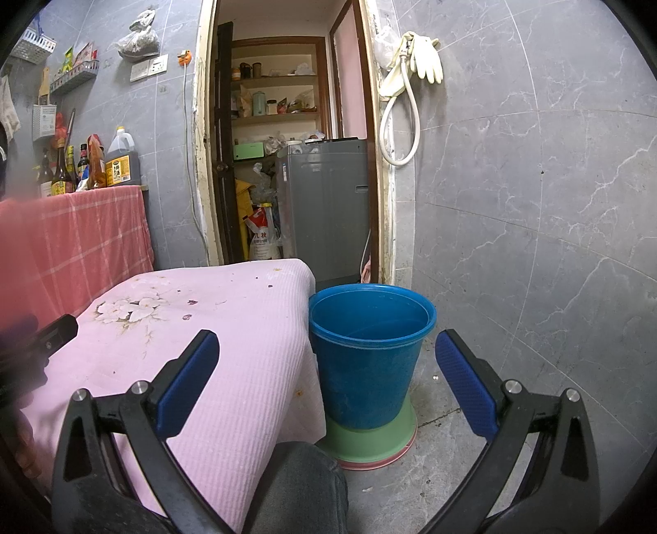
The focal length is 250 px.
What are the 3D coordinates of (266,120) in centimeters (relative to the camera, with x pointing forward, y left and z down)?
(192.1, 49.6, -122.4)

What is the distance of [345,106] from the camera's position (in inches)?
66.60

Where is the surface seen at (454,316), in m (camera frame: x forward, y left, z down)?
(0.813, -0.475, 0.204)

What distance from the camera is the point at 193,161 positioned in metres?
0.78

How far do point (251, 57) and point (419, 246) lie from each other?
87.30 inches

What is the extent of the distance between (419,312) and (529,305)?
0.32 meters

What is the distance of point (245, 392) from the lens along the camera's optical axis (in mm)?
206

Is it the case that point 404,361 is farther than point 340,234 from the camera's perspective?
No

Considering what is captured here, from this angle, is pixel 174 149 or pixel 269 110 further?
pixel 269 110

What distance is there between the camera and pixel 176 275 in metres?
0.49

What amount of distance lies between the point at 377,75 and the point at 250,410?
1.14 metres

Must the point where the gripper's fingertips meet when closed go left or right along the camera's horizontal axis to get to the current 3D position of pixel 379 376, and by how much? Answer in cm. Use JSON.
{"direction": "right", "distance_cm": 9.9}

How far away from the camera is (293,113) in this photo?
1911 millimetres

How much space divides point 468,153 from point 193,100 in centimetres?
96.5

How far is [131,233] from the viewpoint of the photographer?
617 millimetres

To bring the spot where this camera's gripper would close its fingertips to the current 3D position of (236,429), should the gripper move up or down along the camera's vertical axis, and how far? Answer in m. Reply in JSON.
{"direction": "down", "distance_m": 0.107}

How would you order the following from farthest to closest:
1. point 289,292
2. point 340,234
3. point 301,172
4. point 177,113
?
point 340,234
point 301,172
point 177,113
point 289,292

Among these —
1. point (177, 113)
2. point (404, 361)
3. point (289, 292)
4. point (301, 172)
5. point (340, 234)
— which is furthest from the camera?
point (340, 234)

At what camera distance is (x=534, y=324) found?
0.46 m

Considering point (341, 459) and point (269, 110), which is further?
point (269, 110)

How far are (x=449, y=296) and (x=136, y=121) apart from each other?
4.479 feet

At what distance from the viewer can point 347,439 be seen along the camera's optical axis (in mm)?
492

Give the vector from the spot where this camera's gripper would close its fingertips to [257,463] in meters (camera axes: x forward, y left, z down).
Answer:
(0.025, 0.056, 0.132)

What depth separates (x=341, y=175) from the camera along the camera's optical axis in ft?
4.22

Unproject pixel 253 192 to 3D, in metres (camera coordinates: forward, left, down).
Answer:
(1.819, 0.535, -0.523)

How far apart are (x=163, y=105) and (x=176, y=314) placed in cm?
84.2

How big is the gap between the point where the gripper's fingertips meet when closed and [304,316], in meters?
0.22
